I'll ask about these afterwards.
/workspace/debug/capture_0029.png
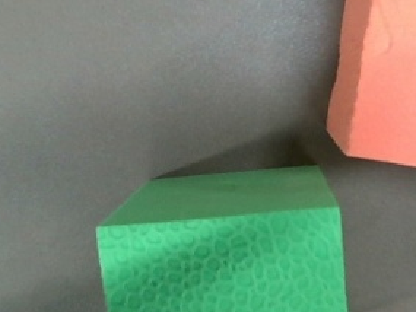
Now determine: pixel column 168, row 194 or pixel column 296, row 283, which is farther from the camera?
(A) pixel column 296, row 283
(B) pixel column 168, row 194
B
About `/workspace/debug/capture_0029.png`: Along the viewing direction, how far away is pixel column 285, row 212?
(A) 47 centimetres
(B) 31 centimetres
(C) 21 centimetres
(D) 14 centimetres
D
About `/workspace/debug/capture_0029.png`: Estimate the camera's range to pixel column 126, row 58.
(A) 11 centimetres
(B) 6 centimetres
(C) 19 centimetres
C
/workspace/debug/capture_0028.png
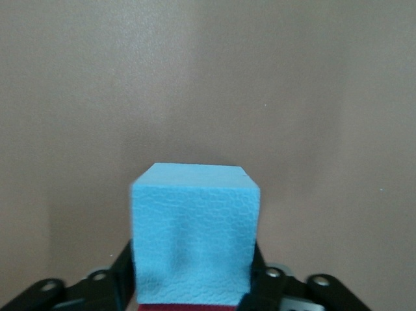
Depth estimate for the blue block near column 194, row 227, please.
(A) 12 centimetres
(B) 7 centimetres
A
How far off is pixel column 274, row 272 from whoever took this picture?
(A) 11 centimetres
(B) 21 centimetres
A
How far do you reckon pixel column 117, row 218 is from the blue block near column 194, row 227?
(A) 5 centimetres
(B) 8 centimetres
B
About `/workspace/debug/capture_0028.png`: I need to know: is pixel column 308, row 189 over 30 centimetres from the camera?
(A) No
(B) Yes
A
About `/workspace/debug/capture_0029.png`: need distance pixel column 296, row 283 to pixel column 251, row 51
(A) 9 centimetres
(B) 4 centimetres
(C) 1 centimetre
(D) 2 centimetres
A
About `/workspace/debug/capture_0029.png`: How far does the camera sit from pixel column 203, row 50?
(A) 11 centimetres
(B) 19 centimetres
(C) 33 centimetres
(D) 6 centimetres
B
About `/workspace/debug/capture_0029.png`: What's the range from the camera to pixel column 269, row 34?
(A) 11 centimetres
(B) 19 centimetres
B
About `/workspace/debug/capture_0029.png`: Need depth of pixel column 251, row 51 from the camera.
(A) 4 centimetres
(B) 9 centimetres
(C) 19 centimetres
C
